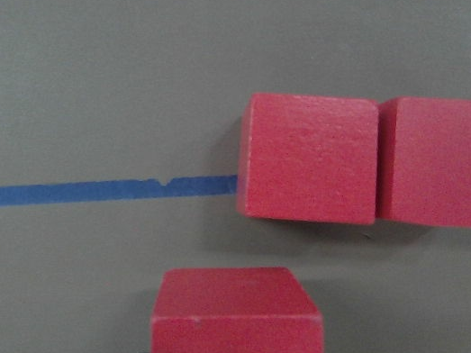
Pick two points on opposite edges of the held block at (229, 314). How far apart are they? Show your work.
Physical span ≈ 5.2 cm
Edge pixels: (152, 314), (321, 314)
Span in the image = 321 - 152 = 169 px
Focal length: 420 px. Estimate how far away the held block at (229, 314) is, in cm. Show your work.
Distance = focal length · physical span / span in the image = 420 · 5.2 / 169 = 12.9 cm
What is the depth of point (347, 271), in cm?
20.9
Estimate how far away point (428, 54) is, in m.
0.218
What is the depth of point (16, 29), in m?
0.220
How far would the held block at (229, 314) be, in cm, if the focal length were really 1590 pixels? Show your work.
Distance = focal length · physical span / span in the image = 1590 · 5.2 / 169 = 48.9 cm
